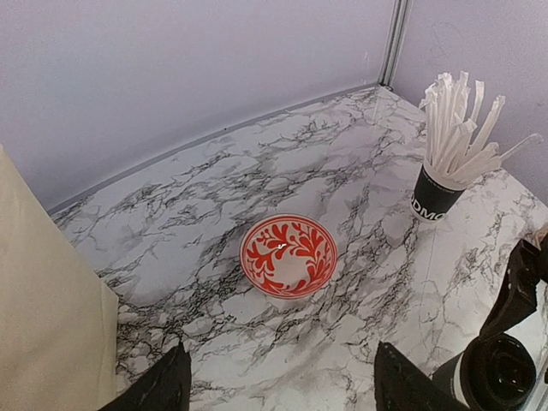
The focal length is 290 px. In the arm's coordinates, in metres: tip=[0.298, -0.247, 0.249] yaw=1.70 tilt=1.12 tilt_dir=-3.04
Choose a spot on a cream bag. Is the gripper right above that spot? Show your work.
Cream bag: at (43, 317)
Spot straight below the gripper: (270, 396)
Gap right in the image ≈ -0.190 m
Gap up in the image ≈ 0.025 m
Image right, in the arm's axes = (cos(yaw), sin(yaw)) = (cos(1.70), sin(1.70)) = (-0.129, 0.992)
Image up, in the arm's axes = (-sin(yaw), cos(yaw)) = (-0.992, -0.129)
Move = gap right · image right + gap up · image up = -0.190 · (-0.129, 0.992) + 0.025 · (-0.992, -0.129) = (0.000, -0.192) m
Goal = tip + move = (0.298, -0.247) + (0.000, -0.192) = (0.298, -0.439) m
Distance to move = √(0.000² + (-0.192)²) = 0.192 m
Lined up (within 0.02 m)? 0.192 ≥ 0.02, so no
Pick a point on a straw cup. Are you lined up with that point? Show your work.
Straw cup: at (437, 195)
Spot straight below the gripper: (270, 396)
Gap right in the image ≈ 0.240 m
Gap up in the image ≈ 0.243 m
Image right, in the arm's axes = (cos(yaw), sin(yaw)) = (cos(1.70), sin(1.70)) = (-0.129, 0.992)
Image up, in the arm's axes = (-sin(yaw), cos(yaw)) = (-0.992, -0.129)
Move = gap right · image right + gap up · image up = 0.240 · (-0.129, 0.992) + 0.243 · (-0.992, -0.129) = (-0.272, 0.207) m
Goal = tip + move = (0.298, -0.247) + (-0.272, 0.207) = (0.026, -0.040) m
Distance to move = √((-0.272)² + 0.207²) = 0.342 m
Lined up (within 0.02 m)? 0.342 ≥ 0.02, so no
